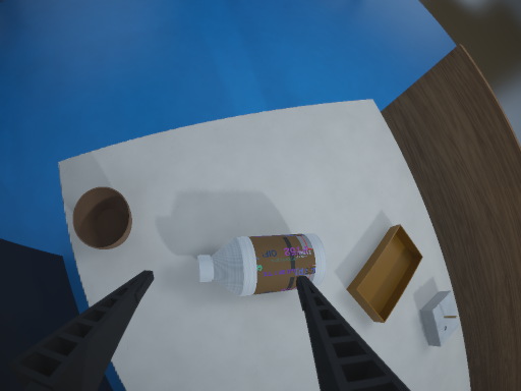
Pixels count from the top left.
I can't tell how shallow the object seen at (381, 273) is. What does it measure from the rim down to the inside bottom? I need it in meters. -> about 0.02 m
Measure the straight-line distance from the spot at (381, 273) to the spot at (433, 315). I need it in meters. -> about 0.14 m
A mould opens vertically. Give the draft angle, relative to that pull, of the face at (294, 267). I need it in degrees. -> about 78°
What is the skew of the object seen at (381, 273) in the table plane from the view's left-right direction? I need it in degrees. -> about 43°
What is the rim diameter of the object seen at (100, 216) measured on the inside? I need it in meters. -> about 0.06 m
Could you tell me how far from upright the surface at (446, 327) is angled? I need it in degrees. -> about 90°
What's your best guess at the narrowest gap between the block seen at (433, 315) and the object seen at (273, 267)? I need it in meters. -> about 0.25 m
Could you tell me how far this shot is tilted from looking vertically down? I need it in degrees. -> about 25°
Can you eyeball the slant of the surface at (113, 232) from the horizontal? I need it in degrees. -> about 0°
